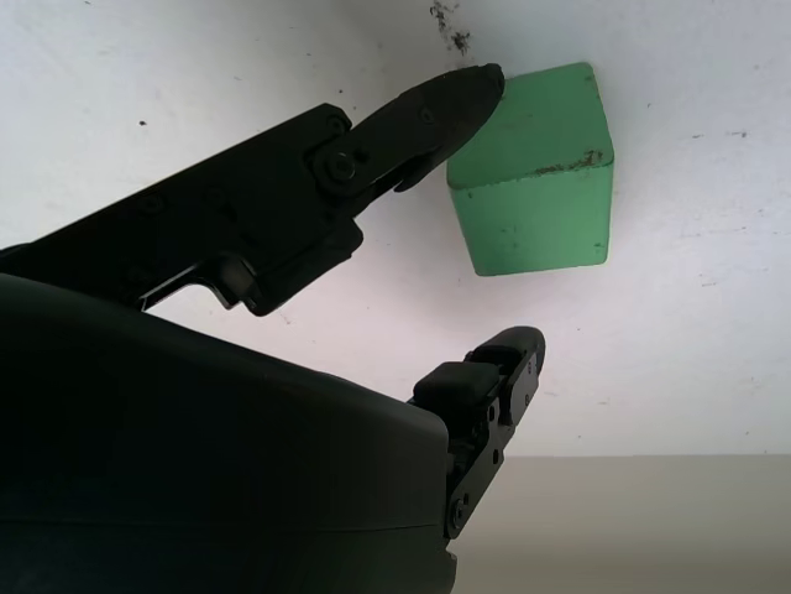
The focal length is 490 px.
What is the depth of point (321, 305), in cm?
30.7
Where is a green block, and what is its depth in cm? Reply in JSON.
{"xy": [532, 180], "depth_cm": 13.7}
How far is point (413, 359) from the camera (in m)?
0.374
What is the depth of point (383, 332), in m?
0.335
